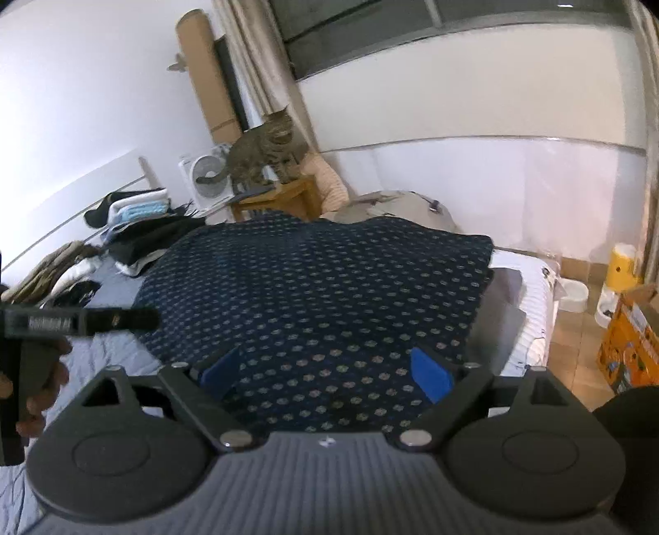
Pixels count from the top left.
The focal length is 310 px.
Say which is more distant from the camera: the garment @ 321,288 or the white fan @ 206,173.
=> The white fan.
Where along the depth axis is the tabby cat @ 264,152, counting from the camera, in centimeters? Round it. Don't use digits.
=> One hundred twenty-three centimetres.
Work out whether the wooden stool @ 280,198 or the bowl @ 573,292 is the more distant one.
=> The wooden stool.
